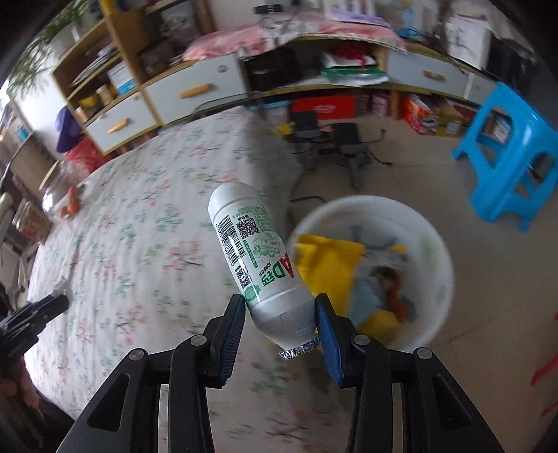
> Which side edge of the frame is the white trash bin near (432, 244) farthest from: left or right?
left
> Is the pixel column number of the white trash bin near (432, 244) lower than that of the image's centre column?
no
